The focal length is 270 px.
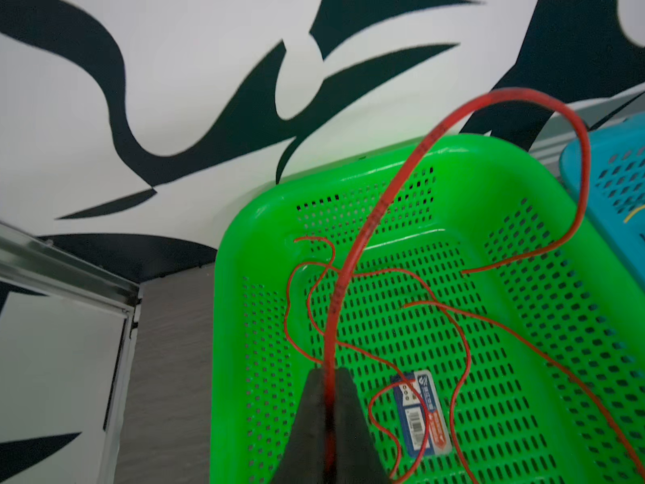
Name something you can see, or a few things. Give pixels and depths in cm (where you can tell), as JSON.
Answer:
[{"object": "red cable", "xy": [385, 202]}, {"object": "green basket", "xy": [516, 167], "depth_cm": 20.8}]

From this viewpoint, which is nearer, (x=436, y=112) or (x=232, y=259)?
(x=232, y=259)

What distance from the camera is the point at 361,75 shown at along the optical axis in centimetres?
19.9

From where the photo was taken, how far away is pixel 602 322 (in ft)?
0.55

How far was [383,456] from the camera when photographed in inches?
8.75

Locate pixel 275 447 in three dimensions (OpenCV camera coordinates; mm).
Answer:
(-32, 133, 191)

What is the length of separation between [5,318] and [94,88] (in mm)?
238

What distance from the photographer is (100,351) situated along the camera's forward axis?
34.0 cm

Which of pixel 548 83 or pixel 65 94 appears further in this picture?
pixel 548 83

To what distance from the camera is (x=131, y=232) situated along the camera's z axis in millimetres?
289

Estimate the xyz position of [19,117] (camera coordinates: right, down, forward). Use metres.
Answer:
(-0.202, -0.078, 0.178)

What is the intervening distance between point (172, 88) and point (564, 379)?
34.0cm

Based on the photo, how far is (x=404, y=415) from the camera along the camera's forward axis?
22.7cm

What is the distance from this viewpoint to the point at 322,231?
272 mm

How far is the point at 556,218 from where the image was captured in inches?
7.30

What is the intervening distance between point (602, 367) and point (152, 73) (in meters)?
0.34

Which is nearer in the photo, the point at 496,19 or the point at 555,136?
the point at 496,19

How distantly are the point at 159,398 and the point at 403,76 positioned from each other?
1.186ft
